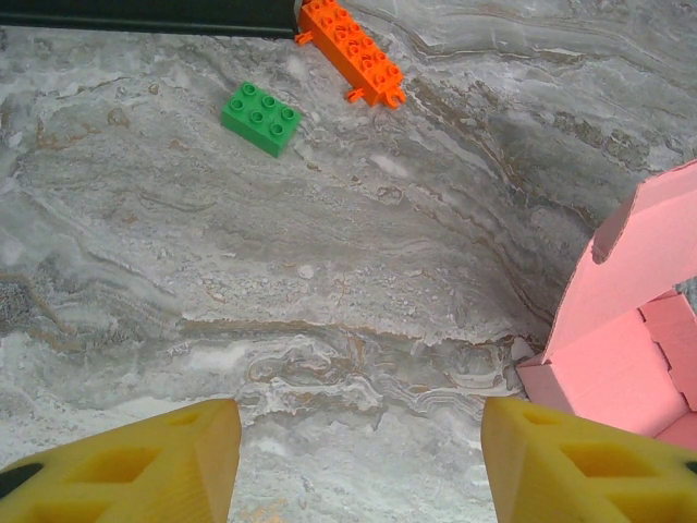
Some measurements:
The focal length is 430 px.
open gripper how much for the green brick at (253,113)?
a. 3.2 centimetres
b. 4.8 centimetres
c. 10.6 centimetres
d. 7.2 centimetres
b
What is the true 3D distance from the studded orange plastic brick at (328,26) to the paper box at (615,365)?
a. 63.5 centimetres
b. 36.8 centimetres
b
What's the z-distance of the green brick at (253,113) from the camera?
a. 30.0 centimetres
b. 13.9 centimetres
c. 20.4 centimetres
a
